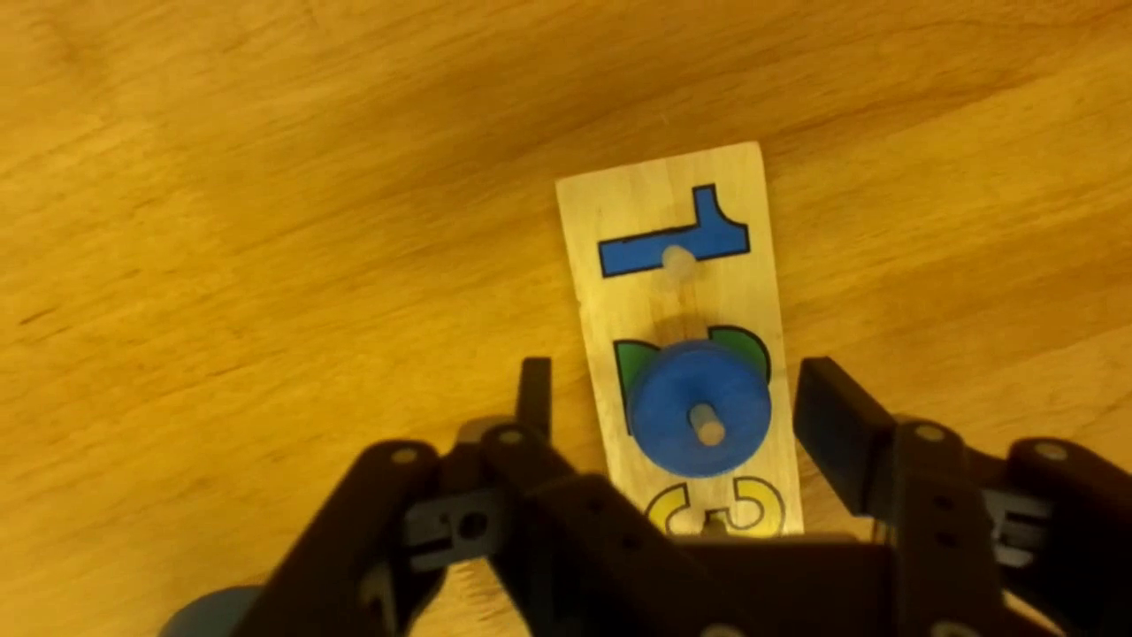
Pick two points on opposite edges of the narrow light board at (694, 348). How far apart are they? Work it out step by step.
True span ≈ 5.4 cm
Edges: (589, 364), (782, 336)
Apparent span = √((782 − 589)² + (364 − 336)²) = 195 px
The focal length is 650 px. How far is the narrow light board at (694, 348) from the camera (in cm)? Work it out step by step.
Depth = focal length × true span ÷ apparent span = 650 × 5.4 ÷ 195 = 18.0 cm
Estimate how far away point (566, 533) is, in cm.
8.8
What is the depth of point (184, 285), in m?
0.182
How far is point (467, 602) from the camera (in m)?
0.207
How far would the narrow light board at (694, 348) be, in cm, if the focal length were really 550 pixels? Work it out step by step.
Depth = focal length × true span ÷ apparent span = 550 × 5.4 ÷ 195 = 15.2 cm
